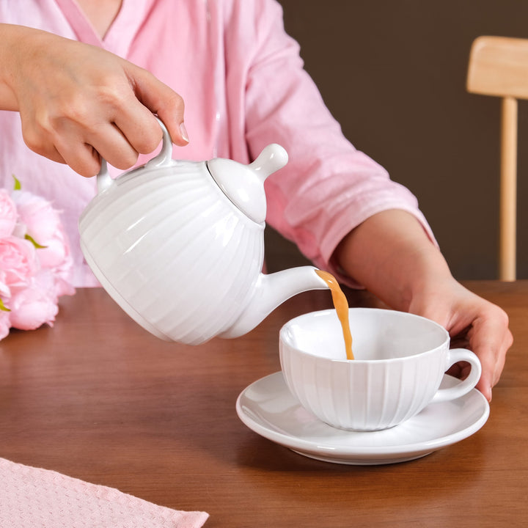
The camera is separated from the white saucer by 0.668 meters.
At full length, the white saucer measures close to 0.146 meters.
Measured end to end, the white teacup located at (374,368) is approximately 0.119 meters.
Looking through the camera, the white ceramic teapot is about 0.674 meters away.
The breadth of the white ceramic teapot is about 0.149 meters.
